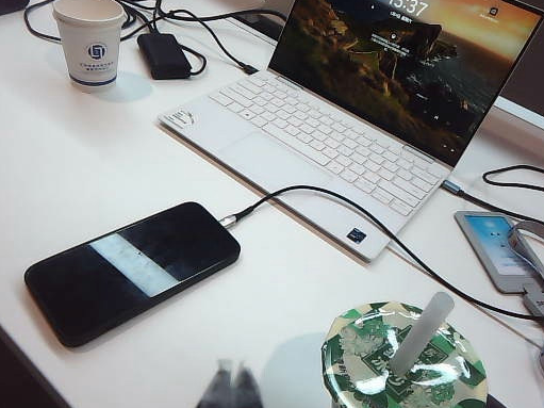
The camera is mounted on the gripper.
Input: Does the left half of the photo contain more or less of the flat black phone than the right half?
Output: more
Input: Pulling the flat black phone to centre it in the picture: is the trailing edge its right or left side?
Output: left
